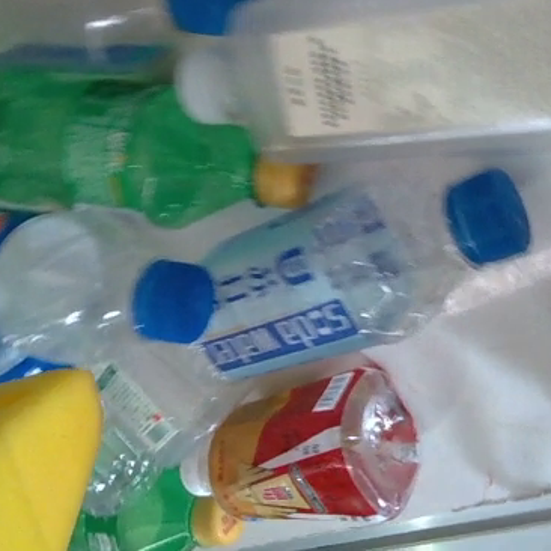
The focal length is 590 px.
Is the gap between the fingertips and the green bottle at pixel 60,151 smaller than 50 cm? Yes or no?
Yes.

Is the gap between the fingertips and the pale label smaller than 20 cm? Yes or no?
Yes.

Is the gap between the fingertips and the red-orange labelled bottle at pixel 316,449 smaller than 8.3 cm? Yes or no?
No.

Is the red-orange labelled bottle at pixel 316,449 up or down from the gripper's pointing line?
Down.

